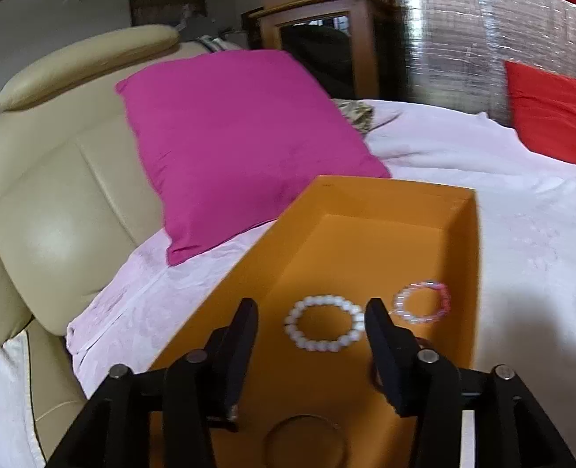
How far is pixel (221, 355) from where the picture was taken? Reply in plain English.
Looks like 0.080 metres.

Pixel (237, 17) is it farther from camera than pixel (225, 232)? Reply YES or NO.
YES

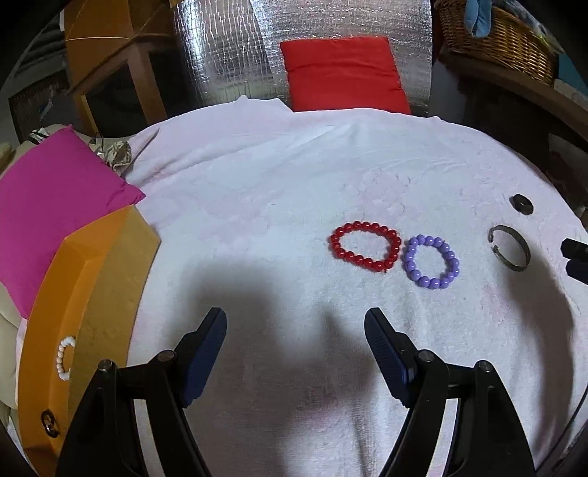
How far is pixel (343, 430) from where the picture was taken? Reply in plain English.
Looks like 0.108 metres.

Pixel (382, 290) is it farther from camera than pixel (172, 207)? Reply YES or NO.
NO

